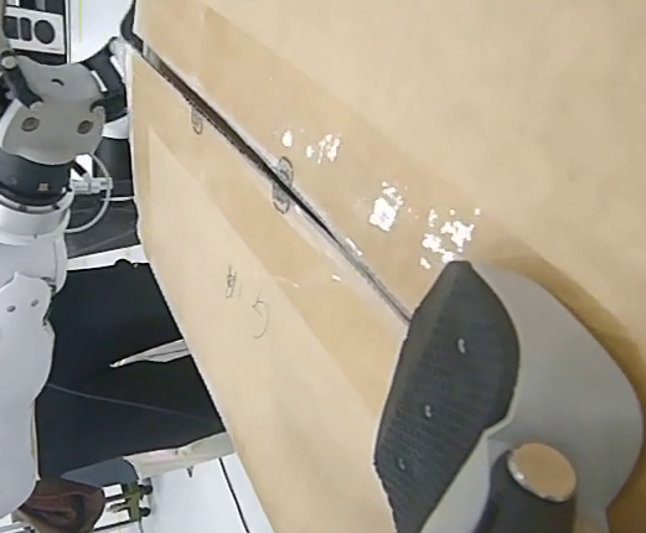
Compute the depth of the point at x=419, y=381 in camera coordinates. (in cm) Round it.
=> The depth is 10 centimeters.
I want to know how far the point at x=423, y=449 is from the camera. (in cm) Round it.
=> About 9 centimeters.
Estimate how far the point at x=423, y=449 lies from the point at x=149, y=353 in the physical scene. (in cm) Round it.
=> Roughly 89 centimeters.
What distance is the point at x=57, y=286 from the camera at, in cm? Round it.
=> 45 centimeters or so.
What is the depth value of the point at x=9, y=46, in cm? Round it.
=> The point at x=9, y=46 sits about 31 centimeters away.
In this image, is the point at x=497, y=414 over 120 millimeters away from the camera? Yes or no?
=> no
